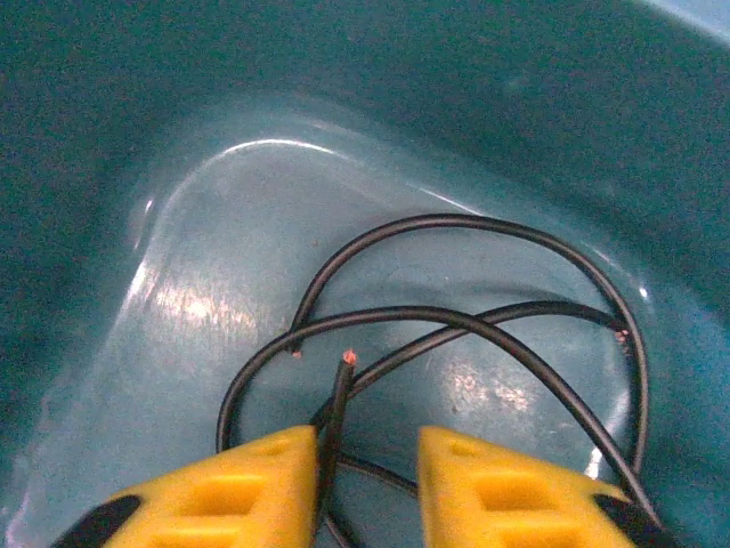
[request] From the viewpoint of this shot, is the surface at (65, 185) under 14 centimeters away? True or false?
[reply] true
[request] How far is the surface at (434, 317) from me, looking through this camera? Answer in a sentence.
[reply] It's 10.5 centimeters away.
[request] Find the depth of the surface at (463, 96). Answer in a sentence.
[reply] I'd say 7.9 centimeters.
